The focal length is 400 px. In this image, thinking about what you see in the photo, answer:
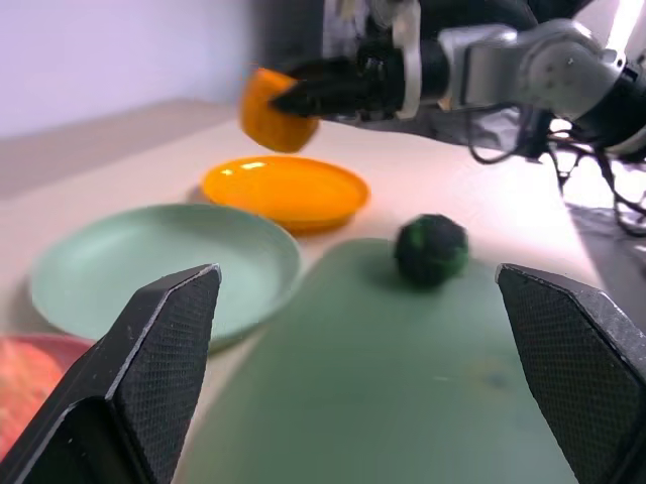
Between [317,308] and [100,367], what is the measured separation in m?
0.246

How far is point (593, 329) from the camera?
0.067 metres

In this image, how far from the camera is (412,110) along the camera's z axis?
12.12 inches

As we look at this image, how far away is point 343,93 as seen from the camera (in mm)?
301

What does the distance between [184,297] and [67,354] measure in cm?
19.3

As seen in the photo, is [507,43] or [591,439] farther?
[507,43]

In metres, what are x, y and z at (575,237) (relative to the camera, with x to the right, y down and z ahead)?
(0.296, -0.007, 0.461)

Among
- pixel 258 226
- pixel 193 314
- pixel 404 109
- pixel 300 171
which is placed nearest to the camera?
pixel 193 314

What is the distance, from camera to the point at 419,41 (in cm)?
29.5

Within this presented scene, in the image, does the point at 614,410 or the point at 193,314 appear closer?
the point at 614,410

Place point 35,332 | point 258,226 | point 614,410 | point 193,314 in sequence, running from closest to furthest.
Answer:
point 614,410 < point 193,314 < point 35,332 < point 258,226

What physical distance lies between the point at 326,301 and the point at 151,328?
0.247 metres

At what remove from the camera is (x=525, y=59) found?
28.9cm

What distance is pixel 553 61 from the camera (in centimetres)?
28.5

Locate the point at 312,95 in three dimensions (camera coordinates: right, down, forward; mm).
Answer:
(-8, -113, 303)

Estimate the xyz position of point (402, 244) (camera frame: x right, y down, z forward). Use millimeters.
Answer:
(64, 1, 325)

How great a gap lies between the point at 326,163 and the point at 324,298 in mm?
283

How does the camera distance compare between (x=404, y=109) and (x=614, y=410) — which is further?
(x=404, y=109)

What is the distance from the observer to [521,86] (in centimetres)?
29.9

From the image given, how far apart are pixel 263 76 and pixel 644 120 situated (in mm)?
293

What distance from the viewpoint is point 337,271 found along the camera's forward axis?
0.348 meters

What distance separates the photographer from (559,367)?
0.076 metres

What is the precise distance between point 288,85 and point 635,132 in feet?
0.892
